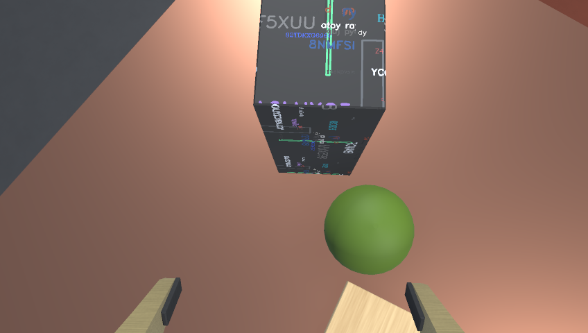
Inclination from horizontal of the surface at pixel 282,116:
90°
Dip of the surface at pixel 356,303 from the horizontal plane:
0°
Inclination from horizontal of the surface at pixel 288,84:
0°
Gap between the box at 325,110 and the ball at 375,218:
16 millimetres
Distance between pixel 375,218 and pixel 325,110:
103 millimetres
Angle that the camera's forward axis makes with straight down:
13°
